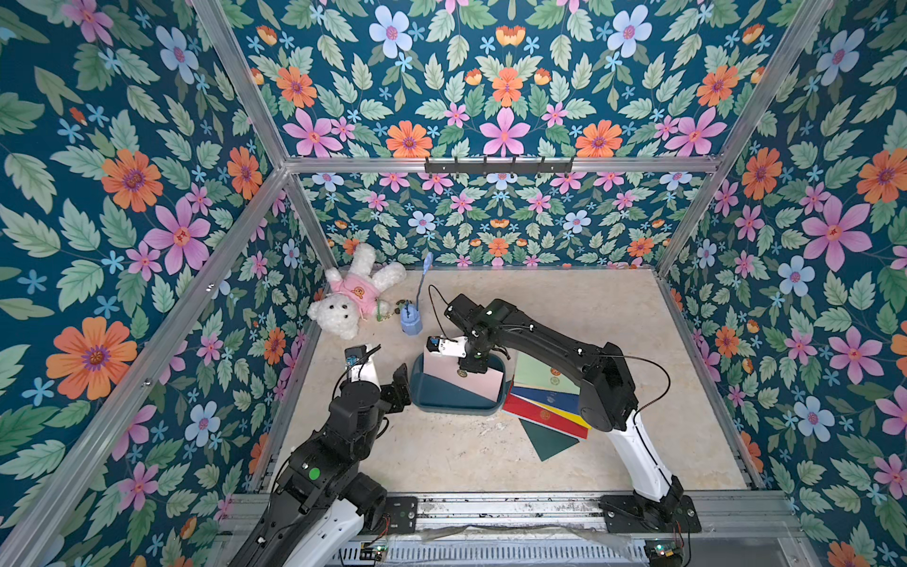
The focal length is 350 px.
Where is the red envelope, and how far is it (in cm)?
(516, 406), 91.6 cm
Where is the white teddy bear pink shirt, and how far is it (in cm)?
(354, 297), 104.2 cm
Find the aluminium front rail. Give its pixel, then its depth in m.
(445, 525), 0.740 m
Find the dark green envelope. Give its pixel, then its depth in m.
(546, 442), 0.856 m
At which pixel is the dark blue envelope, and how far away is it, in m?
(572, 402), 0.912 m
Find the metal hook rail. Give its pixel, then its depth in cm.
(513, 167), 93.2 cm
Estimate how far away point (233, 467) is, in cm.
79.5
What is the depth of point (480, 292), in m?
1.153
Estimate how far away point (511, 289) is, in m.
1.172
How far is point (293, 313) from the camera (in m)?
1.042
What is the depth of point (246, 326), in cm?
84.4
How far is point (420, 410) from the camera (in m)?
0.896
